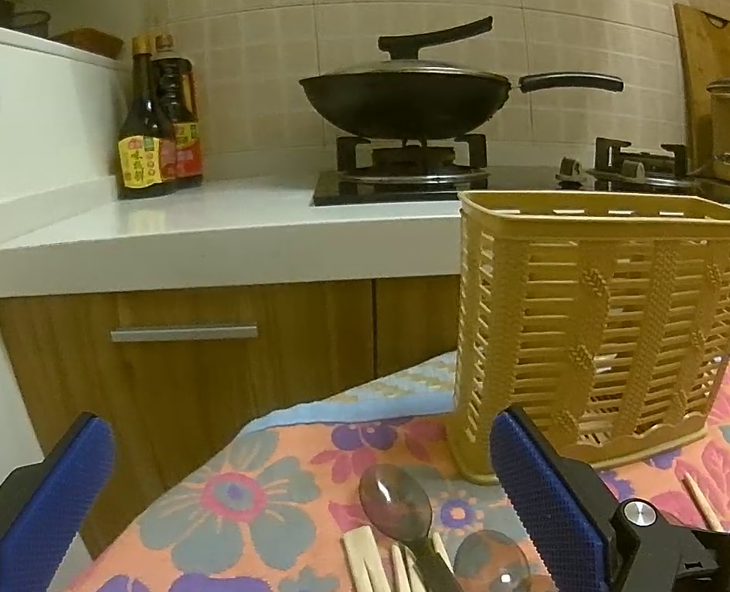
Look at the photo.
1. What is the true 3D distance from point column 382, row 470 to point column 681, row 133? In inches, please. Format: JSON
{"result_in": 46.9}
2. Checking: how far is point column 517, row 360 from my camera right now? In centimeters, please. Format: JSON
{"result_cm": 21.7}
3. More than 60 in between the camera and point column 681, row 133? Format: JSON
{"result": false}
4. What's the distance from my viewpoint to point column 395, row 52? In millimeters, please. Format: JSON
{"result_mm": 641}
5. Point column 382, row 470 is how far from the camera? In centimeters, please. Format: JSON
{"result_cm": 24.0}
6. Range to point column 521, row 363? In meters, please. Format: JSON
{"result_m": 0.219}
